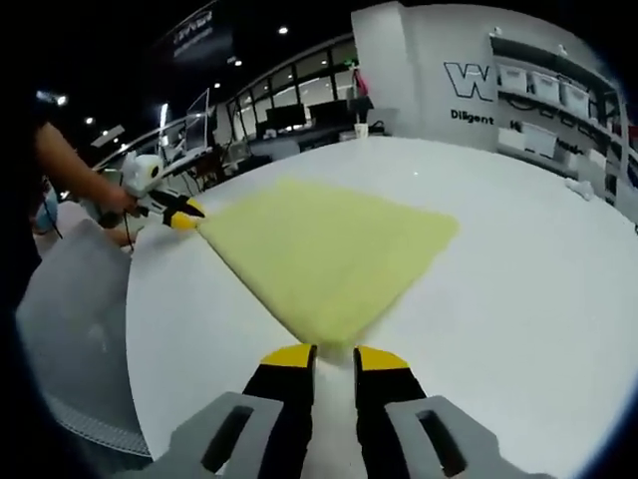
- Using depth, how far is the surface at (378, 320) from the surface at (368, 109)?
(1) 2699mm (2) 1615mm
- (1) 2699mm
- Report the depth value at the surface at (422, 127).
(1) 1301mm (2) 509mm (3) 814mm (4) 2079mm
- (4) 2079mm
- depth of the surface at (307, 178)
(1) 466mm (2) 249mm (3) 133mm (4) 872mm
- (1) 466mm
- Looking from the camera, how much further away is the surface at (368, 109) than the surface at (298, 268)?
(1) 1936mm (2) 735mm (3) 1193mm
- (1) 1936mm
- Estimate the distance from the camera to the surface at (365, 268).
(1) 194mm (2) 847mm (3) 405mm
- (1) 194mm
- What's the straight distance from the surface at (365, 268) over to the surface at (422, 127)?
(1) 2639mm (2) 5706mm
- (1) 2639mm
